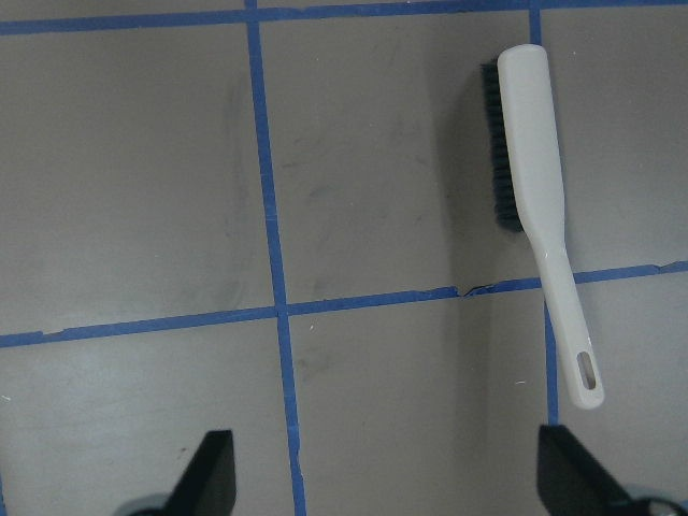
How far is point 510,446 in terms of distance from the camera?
45.5 centimetres

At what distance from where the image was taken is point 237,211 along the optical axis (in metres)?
0.40

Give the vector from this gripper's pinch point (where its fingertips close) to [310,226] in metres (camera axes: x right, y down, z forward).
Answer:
(-0.041, -0.085, 0.250)

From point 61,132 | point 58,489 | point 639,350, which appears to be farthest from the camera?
point 639,350

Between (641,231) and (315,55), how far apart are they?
32.5cm

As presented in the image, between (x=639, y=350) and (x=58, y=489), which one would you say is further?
(x=639, y=350)

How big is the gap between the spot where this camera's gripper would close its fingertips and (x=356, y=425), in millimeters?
286

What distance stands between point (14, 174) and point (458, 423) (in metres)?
0.42

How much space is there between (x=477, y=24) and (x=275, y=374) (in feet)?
1.10

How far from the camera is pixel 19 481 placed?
1.323 ft

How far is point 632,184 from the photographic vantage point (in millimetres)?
442

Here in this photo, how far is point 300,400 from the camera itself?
425mm

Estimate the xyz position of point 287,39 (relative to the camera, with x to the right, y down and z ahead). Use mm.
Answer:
(-46, -174, 393)

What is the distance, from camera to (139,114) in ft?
1.26

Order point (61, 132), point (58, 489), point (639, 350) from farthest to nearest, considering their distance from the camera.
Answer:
point (639, 350), point (58, 489), point (61, 132)

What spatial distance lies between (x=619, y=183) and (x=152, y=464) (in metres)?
0.47

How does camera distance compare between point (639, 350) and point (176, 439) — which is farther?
point (639, 350)

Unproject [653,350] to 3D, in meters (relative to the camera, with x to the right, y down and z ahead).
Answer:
(0.286, 0.085, 0.463)

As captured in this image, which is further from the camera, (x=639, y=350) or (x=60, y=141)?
(x=639, y=350)

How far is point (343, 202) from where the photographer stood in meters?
0.41

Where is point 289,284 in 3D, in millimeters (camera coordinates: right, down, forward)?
(-46, 20, 414)

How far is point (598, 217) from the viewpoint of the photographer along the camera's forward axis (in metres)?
0.44

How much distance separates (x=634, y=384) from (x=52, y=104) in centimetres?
55.2

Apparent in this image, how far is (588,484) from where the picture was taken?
0.11m

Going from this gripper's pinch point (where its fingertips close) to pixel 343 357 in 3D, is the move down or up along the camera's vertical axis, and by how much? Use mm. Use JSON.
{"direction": "down", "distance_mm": 26}

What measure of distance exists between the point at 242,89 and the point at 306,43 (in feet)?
0.21

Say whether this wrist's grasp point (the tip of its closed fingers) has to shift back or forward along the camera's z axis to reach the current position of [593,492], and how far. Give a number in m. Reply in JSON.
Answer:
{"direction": "back", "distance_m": 0.049}
